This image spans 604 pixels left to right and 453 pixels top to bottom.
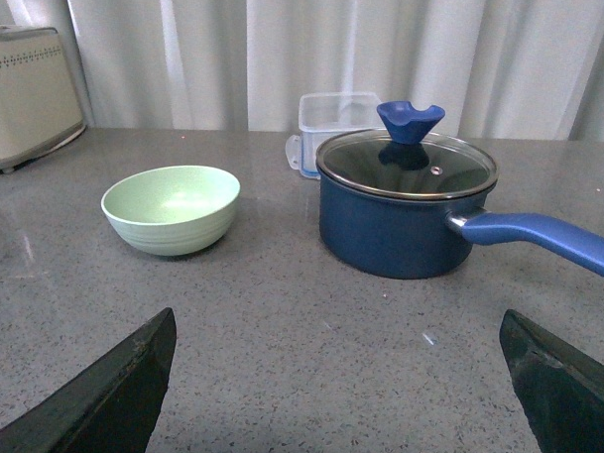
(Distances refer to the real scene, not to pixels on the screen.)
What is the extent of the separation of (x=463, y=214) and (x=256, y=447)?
0.23 metres

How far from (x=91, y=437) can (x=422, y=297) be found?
30.3 centimetres

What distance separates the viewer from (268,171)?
1.885 ft

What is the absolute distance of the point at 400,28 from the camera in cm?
65.6

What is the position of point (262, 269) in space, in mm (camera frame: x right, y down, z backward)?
(-37, 40, -368)

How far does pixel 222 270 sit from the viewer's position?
366mm

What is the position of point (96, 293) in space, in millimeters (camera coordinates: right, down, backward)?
(-178, 58, -338)

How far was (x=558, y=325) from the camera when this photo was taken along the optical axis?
308 mm

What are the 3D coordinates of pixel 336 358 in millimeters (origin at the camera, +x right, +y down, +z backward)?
(24, 93, -278)

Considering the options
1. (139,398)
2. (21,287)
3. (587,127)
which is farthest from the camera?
(587,127)

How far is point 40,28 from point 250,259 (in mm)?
557

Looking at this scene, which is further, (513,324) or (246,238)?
(246,238)

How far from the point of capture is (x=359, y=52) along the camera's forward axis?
664mm

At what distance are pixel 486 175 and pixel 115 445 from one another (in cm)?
33.9

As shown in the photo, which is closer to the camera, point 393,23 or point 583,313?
point 583,313

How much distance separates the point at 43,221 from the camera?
45.0 centimetres

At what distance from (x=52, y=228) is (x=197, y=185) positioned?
0.17m

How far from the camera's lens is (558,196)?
1.696 ft

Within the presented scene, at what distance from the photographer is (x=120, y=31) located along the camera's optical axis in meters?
0.67

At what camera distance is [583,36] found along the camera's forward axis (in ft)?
2.05

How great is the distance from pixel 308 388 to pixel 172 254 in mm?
185

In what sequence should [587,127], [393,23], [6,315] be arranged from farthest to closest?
1. [587,127]
2. [393,23]
3. [6,315]

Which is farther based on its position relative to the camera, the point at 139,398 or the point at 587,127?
the point at 587,127
